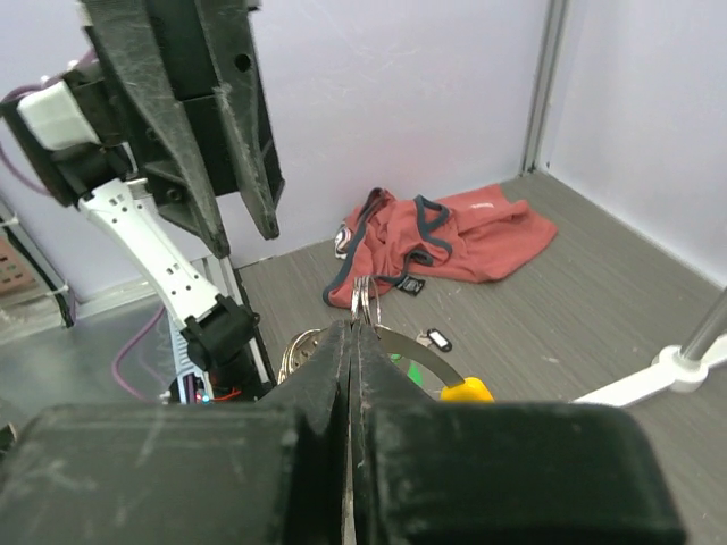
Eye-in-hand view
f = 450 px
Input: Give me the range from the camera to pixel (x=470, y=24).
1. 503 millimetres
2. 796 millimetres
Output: 2
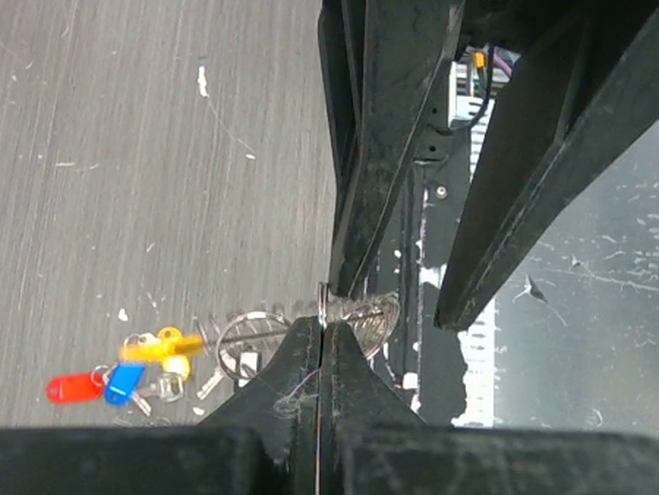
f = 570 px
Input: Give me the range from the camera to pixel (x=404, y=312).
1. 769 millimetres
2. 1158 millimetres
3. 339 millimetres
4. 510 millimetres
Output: 4
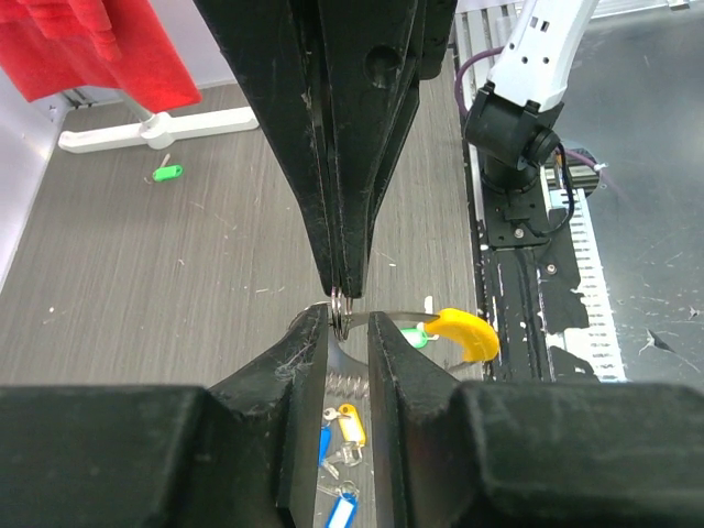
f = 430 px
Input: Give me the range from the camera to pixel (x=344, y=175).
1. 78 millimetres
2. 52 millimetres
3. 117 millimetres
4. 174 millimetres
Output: 3
